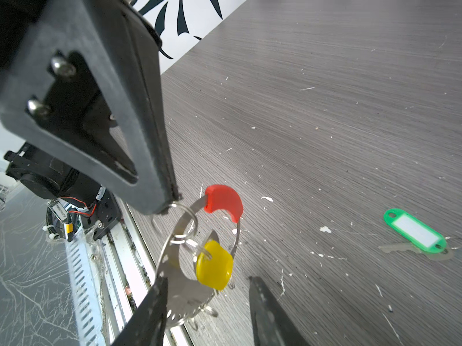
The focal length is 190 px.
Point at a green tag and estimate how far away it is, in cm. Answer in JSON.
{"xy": [427, 240], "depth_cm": 18.4}
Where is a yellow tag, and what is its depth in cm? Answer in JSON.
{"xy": [213, 271], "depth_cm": 12.1}
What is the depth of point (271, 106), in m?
0.36
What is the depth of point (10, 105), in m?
0.08
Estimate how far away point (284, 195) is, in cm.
26.3
